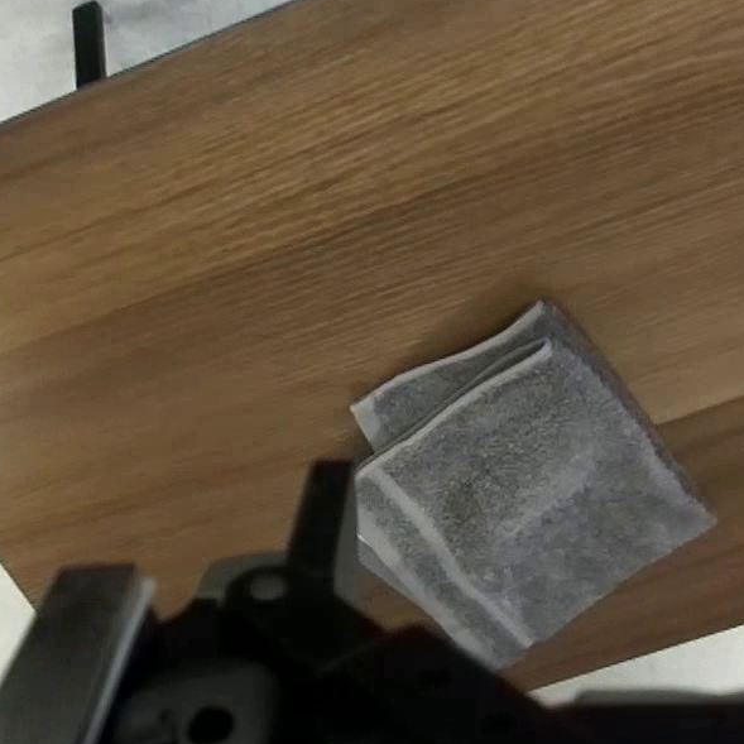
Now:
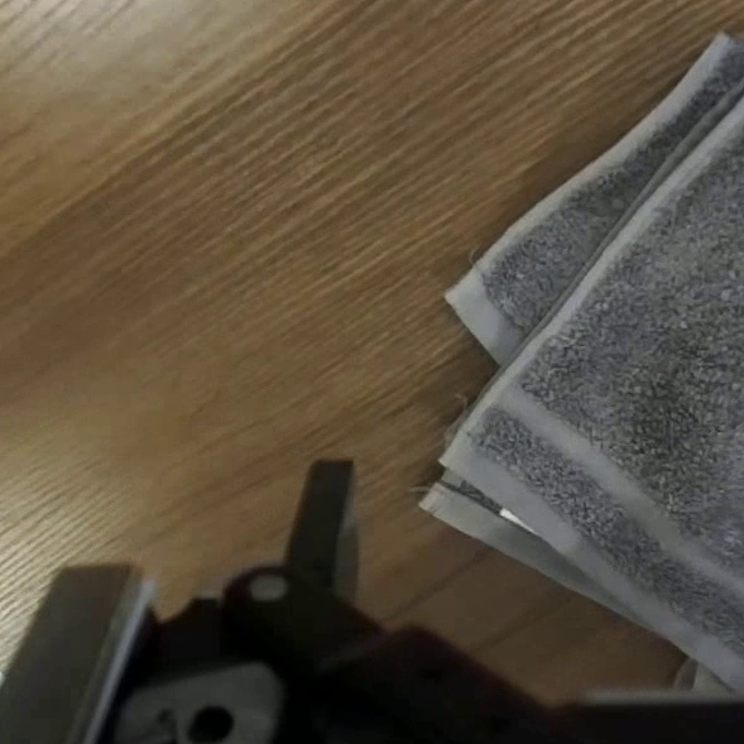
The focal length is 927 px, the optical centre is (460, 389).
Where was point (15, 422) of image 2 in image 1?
[56, 422]
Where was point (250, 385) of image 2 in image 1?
[216, 430]
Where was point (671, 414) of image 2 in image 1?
[467, 502]
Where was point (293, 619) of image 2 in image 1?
on the gripper
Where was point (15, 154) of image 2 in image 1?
[99, 269]
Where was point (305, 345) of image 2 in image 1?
[257, 413]
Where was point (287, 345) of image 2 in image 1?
[245, 411]
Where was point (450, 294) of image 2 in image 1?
[353, 407]
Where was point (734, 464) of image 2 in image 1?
[498, 537]
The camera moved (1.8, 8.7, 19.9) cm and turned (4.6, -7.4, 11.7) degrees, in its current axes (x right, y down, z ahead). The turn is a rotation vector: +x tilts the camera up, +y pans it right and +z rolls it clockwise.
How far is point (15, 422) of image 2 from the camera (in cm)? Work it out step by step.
In image 1: (56, 422)
Lens distortion: small
Without the rotation = (56, 422) rotated by (-4.6, 7.4, -11.7) degrees = (210, 560)
Disparity in x = 210 − 15 = 195 px
Pixels from centre = 210 − 460 = -250 px
Depth = (focal length × move right − pixels from centre × move ahead) ÷ disparity = (927 × 1.8 − (-250) × 19.9) ÷ 195 = (1668.6 − (-4975)) ÷ 195 = 6643.6 ÷ 195 = 34.1 cm
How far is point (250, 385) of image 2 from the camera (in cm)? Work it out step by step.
In image 1: (216, 430)
Lens distortion: small
Without the rotation = (216, 430) rotated by (-4.6, 7.4, -11.7) degrees = (359, 539)
Disparity in y = 539 − 385 = 154 px
Pixels from centre = 539 − 389 = 150 px
Depth = (focal length × move down − pixels from centre × move ahead) ÷ disparity = (927 × 8.7 − 150 × 19.9) ÷ 154 = (8064.9 − 2985) ÷ 154 = 5079.9 ÷ 154 = 33.0 cm
